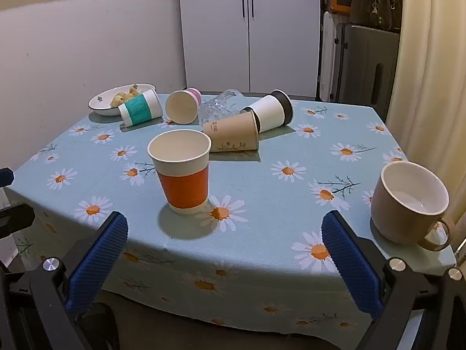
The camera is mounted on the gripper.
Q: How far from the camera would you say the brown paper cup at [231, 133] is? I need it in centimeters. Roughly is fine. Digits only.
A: 39
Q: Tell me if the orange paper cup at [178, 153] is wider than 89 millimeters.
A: No
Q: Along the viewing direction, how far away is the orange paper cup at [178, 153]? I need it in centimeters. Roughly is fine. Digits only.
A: 31
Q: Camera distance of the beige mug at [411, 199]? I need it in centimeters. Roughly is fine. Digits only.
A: 25
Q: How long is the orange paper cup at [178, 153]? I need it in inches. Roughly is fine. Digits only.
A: 4
